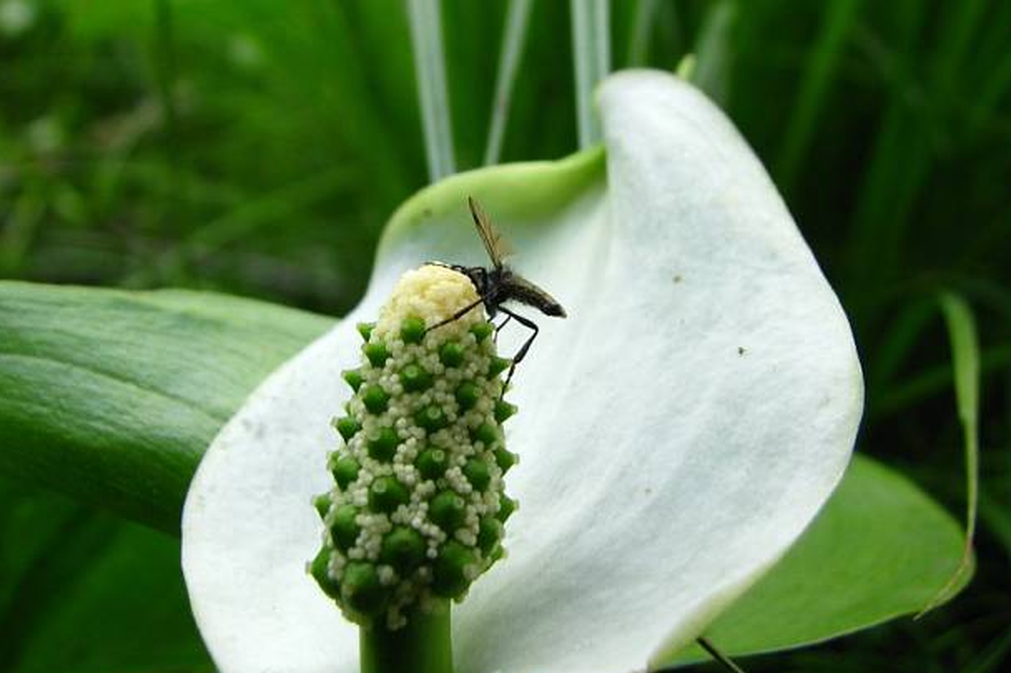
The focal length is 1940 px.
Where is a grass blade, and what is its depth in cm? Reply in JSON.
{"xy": [966, 421], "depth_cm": 14.9}
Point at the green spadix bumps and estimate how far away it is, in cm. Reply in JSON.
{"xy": [418, 459], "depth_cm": 11.8}
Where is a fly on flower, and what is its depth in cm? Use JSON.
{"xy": [501, 286], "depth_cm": 13.3}
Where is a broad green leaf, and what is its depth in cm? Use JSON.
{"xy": [848, 567], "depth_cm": 14.6}
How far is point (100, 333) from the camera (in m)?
0.14
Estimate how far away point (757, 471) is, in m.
0.12
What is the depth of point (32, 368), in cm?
14.0
